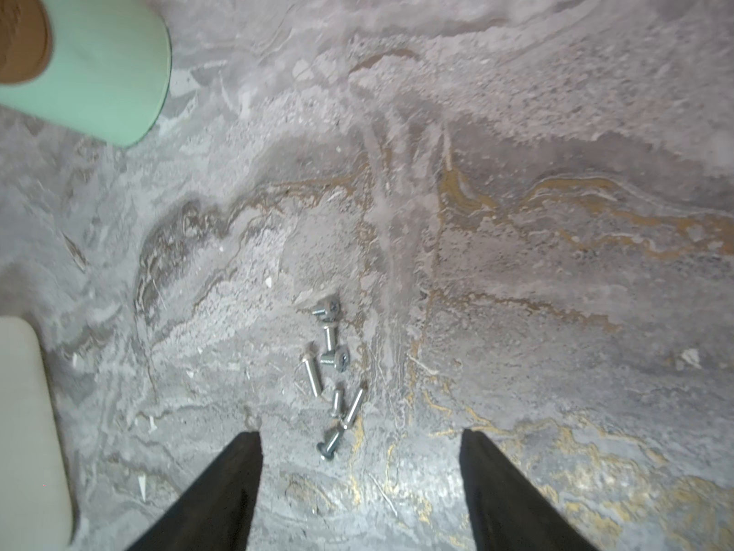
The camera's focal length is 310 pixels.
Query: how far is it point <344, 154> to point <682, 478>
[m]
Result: 0.198 m.
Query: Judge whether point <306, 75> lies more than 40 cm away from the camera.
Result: No.
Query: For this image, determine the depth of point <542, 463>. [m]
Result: 0.136 m.
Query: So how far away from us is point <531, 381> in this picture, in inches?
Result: 5.4 in.
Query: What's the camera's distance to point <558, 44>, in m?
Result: 0.134 m.
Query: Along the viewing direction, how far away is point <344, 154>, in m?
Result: 0.175 m.
